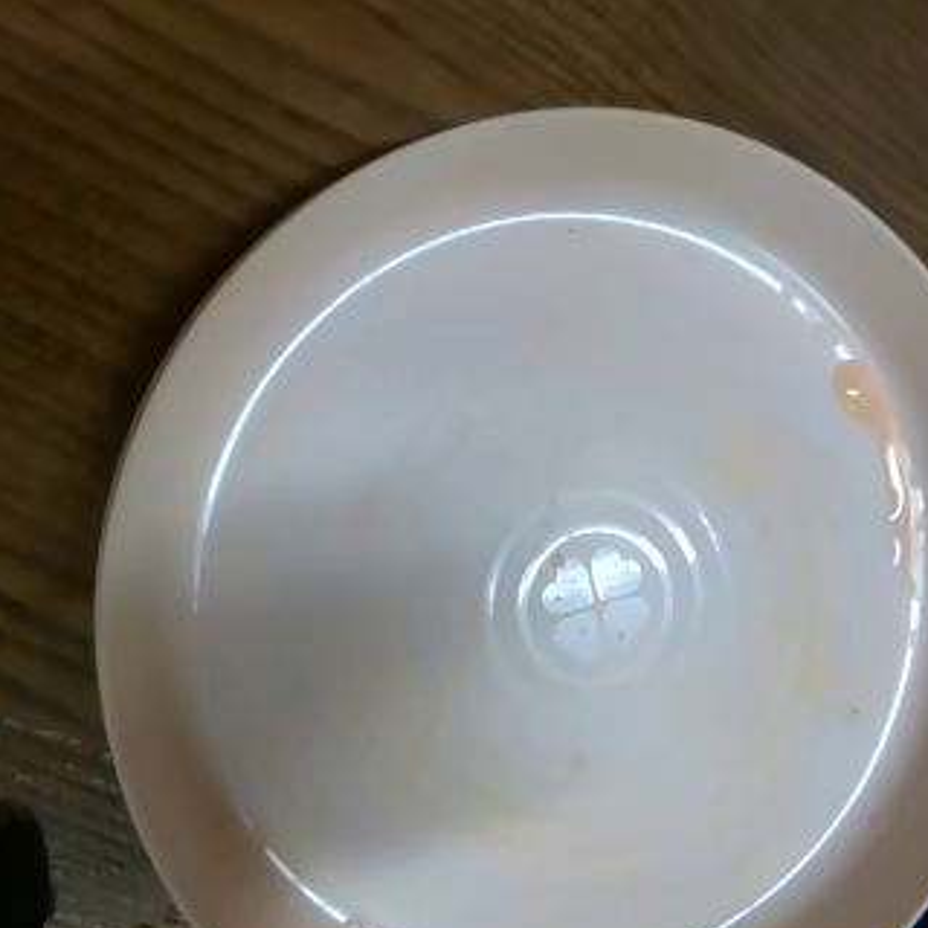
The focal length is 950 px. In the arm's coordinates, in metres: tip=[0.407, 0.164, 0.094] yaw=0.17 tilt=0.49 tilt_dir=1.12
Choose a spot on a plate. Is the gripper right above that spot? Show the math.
Plate: pixel (569, 601)
Where the gripper would land: (356, 662)
Offset right in the image ≈ 0.044 m
Offset up in the image ≈ 0.011 m
Image right, in the arm's axes = (cos(yaw), sin(yaw)) = (cos(0.17), sin(0.17)) = (0.986, 0.169)
Image up, in the arm's axes = (-sin(yaw), cos(yaw)) = (-0.169, 0.986)
Move = offset right × image right + offset up × image up = 0.044 × (0.986, 0.169) + 0.011 × (-0.169, 0.986) = (0.042, 0.018) m
Goal = tip + move = (0.407, 0.164) + (0.042, 0.018) = (0.449, 0.182) m
Length of the move = √(0.042² + 0.018²) = 0.046 m
Lined up (within 0.02 m)? 0.046 ≥ 0.02, so no
